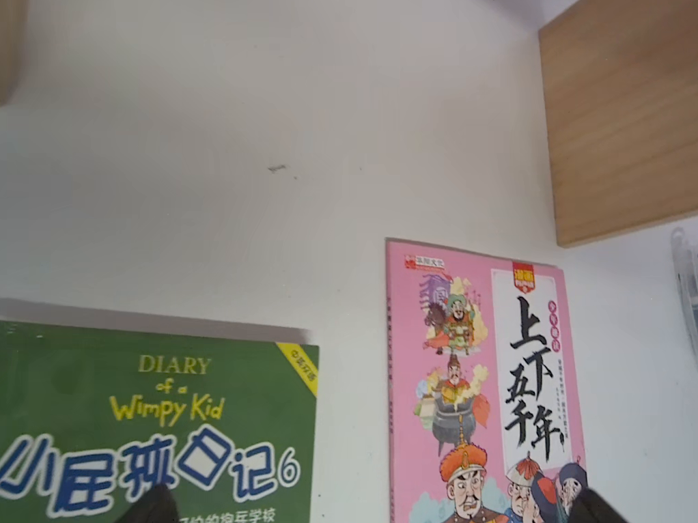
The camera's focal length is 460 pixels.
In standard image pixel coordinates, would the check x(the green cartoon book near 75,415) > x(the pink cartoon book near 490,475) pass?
no
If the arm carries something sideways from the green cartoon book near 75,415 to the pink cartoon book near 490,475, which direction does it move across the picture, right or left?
right
